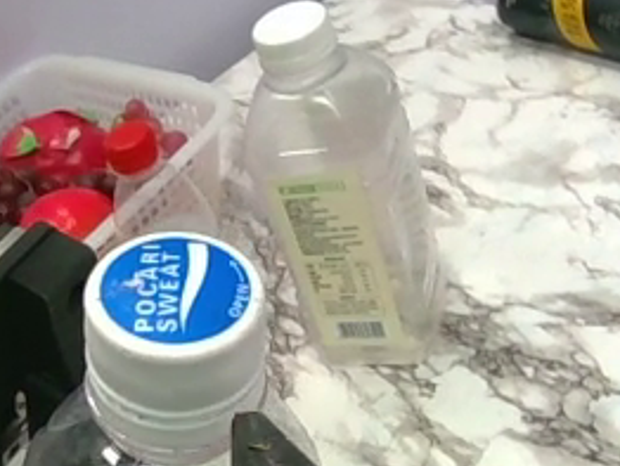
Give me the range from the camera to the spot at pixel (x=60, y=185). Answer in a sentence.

Measured from the camera, the spot at pixel (x=60, y=185) is 27.9 inches away.

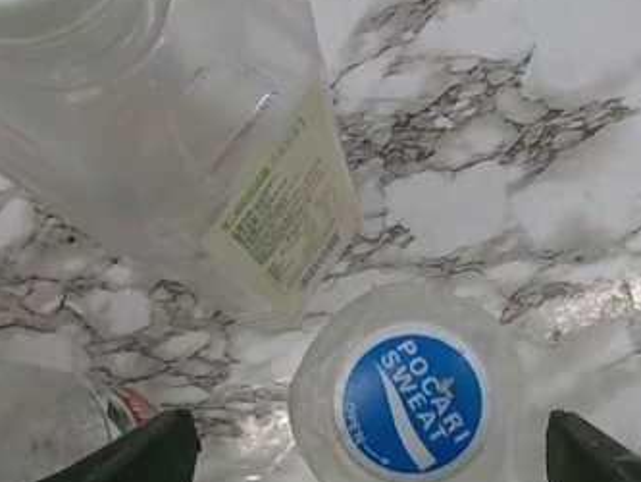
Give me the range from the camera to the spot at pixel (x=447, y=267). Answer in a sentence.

Measured from the camera, the spot at pixel (x=447, y=267) is 13.6 inches away.

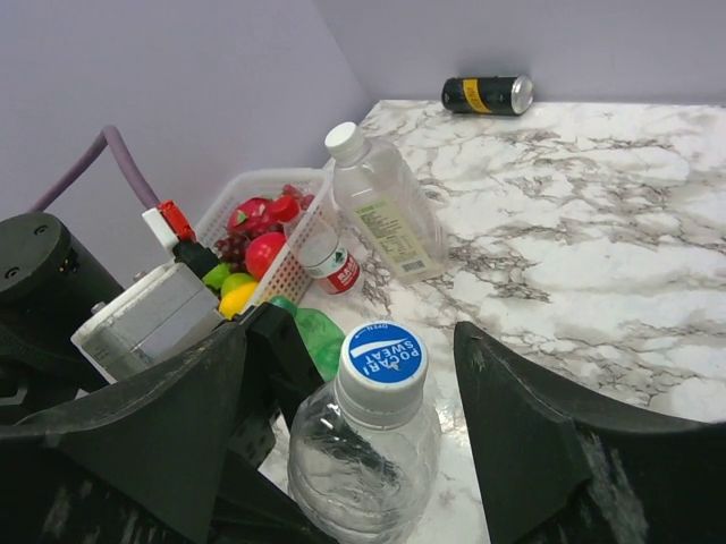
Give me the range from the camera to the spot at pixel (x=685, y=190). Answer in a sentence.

Measured from the camera, the spot at pixel (x=685, y=190) is 19.4 inches away.

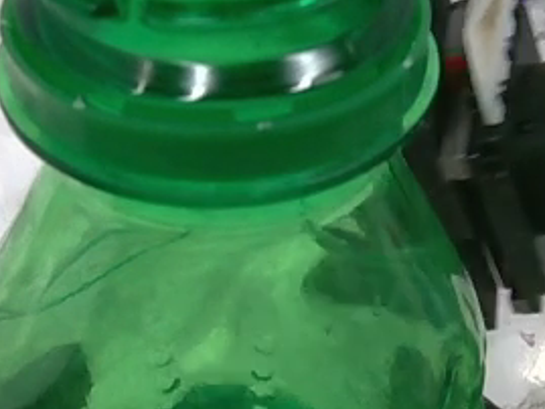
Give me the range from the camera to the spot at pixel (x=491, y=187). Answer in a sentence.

Measured from the camera, the spot at pixel (x=491, y=187) is 9.1 inches away.

